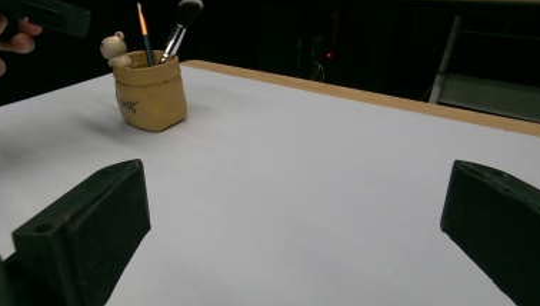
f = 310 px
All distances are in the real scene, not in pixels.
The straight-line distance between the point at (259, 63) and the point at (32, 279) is 149.4 centimetres.
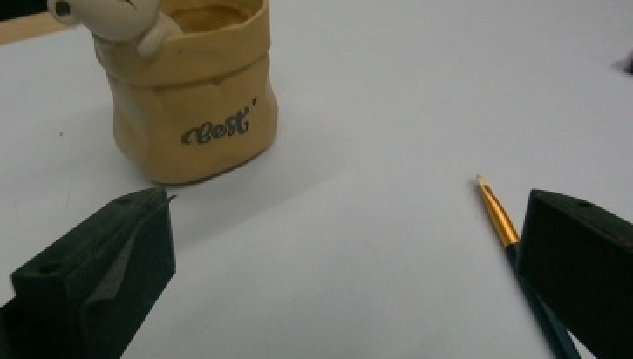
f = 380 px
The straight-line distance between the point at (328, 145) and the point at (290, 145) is 2.2 centimetres.
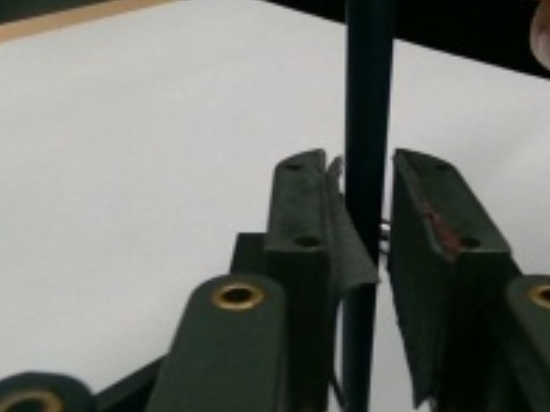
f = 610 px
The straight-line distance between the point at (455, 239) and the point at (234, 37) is 43.7 centimetres.
